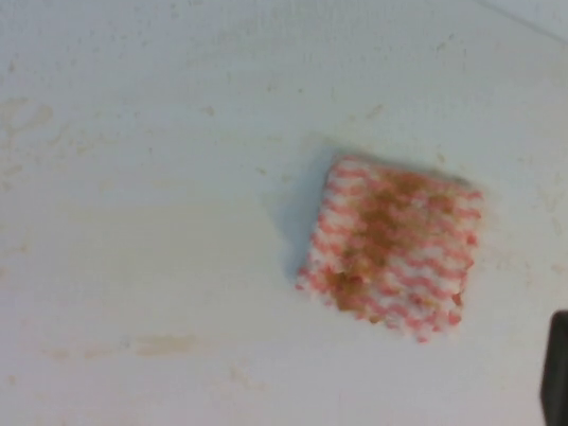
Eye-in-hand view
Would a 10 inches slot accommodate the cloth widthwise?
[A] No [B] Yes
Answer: [B] Yes
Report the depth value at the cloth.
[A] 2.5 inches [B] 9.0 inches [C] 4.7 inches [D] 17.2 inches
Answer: [D] 17.2 inches
